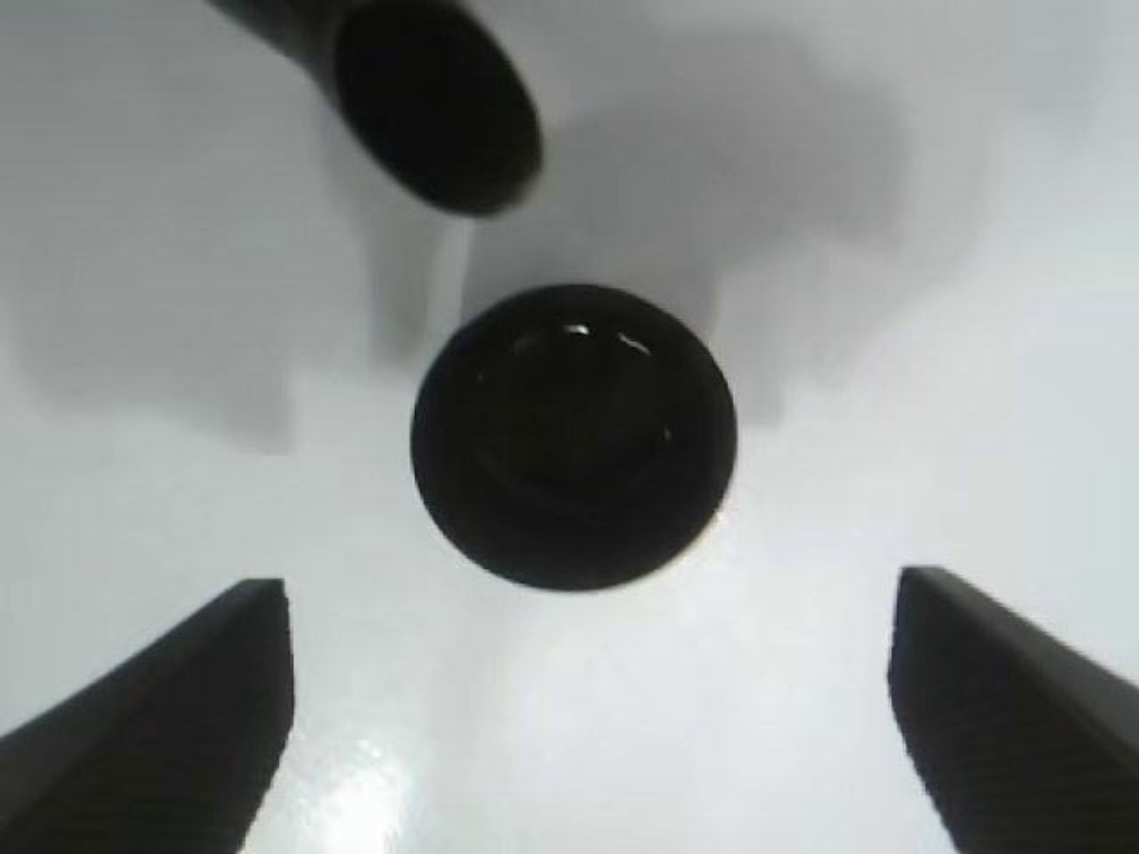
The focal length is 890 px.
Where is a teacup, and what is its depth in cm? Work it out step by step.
Position in the image: (573, 436)
Opposite edges: (411, 438), (735, 438)
Size in the image = 735 - 411 = 324 px
Physical size ~ 5.9 cm
Depth = focal length * physical size / size in the image = 890 * 5.9 / 324 = 16.2 cm
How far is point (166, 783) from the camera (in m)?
0.09
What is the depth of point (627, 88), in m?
0.16
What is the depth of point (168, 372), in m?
0.16
